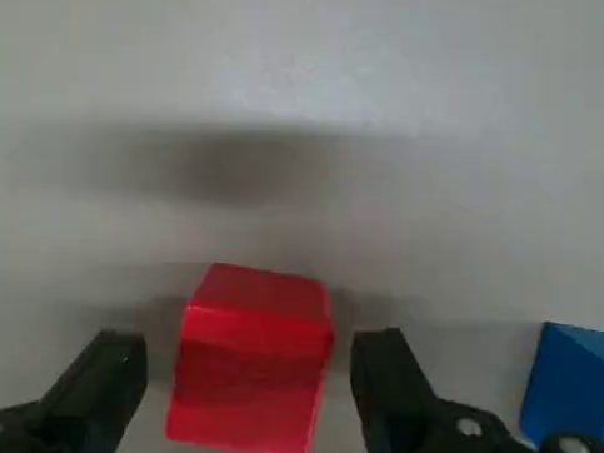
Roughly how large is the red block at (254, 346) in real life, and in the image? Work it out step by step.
True span ≈ 6.3 cm
Edge pixels: (235, 451), (269, 273)
Span in the image = sqrt((269 - 235)^2 + (451 - 273)^2) = 181 px
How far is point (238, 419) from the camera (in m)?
0.16
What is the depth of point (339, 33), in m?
0.19
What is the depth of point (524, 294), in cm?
20.2
